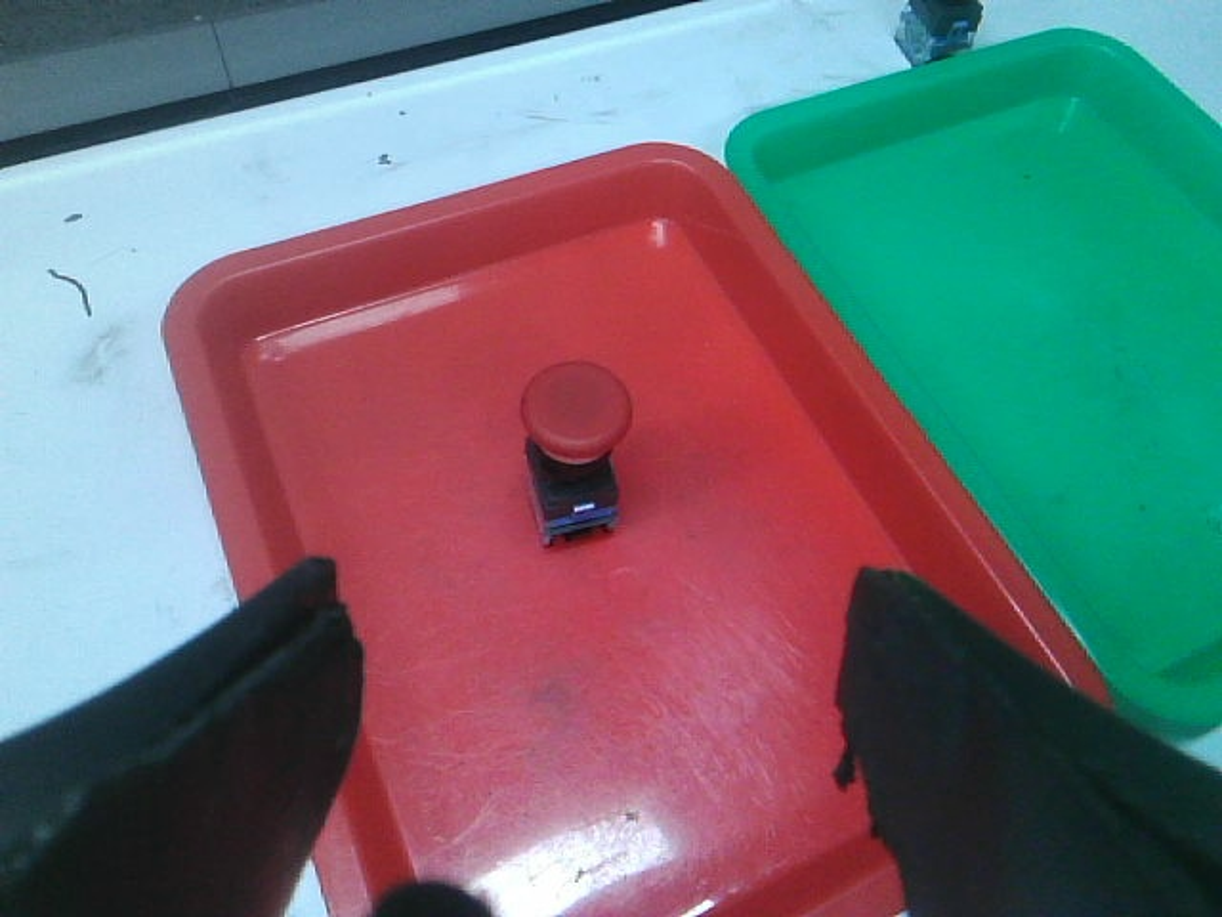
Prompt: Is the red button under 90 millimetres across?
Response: Yep.

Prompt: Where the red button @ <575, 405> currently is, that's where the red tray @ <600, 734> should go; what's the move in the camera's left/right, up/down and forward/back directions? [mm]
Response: left 8, up 115, back 14

